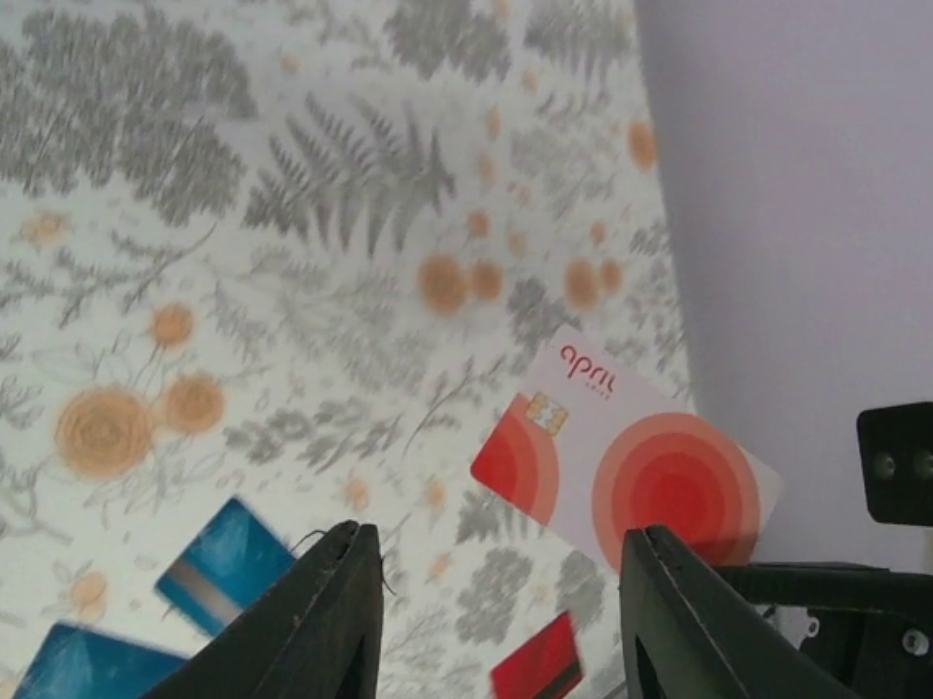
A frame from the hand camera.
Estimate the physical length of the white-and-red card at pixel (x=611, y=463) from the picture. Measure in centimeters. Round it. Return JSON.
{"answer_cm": 8}
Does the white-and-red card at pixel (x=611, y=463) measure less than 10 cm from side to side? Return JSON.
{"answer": true}
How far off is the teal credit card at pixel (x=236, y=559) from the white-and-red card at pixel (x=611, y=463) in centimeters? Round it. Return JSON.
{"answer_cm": 23}
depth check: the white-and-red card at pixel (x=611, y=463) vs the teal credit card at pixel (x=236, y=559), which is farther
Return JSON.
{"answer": "teal credit card"}
